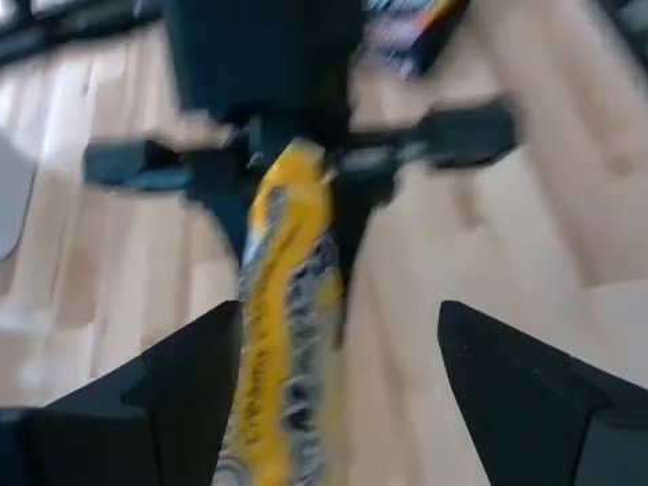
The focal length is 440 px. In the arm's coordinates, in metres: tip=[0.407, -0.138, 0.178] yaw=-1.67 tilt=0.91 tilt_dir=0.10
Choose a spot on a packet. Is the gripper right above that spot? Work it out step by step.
Packet: at (282, 311)
Where the gripper would land: (404, 429)
Error right in the picture ≈ -0.027 m
Error up in the picture ≈ 0.017 m
Picture right, in the arm's axes = (cos(yaw), sin(yaw)) = (cos(-1.67), sin(-1.67)) = (-0.099, -0.995)
Picture up, in the arm's axes = (-sin(yaw), cos(yaw)) = (0.995, -0.099)
Move = error right × picture right + error up × picture up = -0.027 × (-0.099, -0.995) + 0.017 × (0.995, -0.099) = (0.020, 0.025) m
Target = tip + move = (0.407, -0.138) + (0.020, 0.025) = (0.427, -0.113) m
Distance to move = √(0.020² + 0.025²) = 0.032 m
Lined up (within 0.02 m)? 0.032 ≥ 0.02, so no
